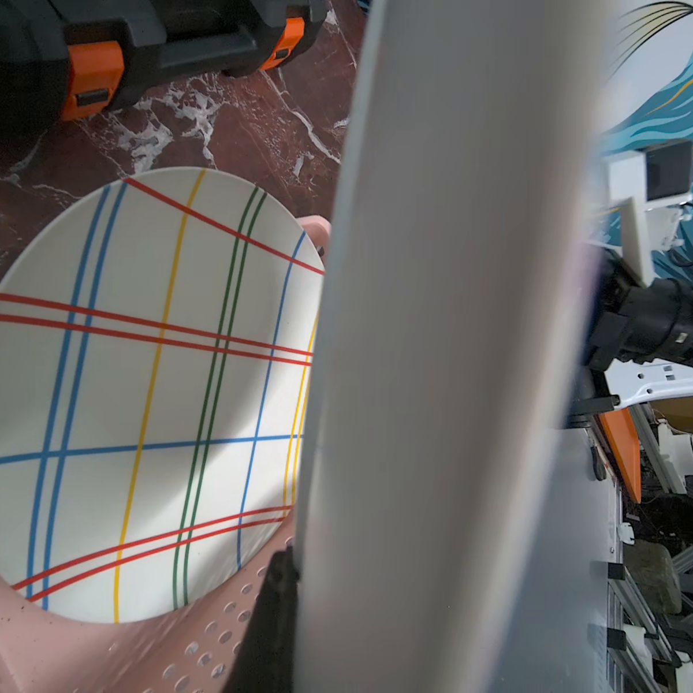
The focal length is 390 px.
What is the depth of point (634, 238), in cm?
28.3
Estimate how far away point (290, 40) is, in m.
0.391
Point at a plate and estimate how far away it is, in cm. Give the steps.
Location: (133, 393)
Edges: (104, 622), (161, 169)
Apparent span = √((161 - 104)² + (622 - 169)²) = 457 px
True span ≈ 22.5 cm
Distance = focal length × true span / apparent span = 390 × 22.5 / 457 = 19.2 cm
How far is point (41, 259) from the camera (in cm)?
16.4
